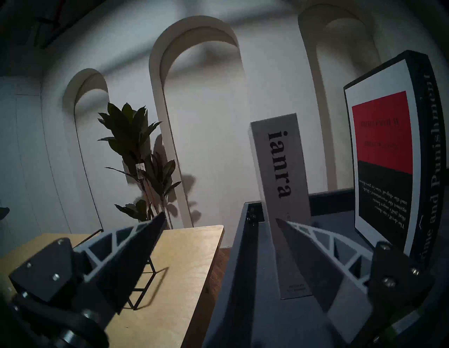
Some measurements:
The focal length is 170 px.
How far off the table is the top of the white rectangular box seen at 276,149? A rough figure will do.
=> approximately 0.29 meters
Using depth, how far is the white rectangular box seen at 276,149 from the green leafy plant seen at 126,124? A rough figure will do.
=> approximately 1.35 meters
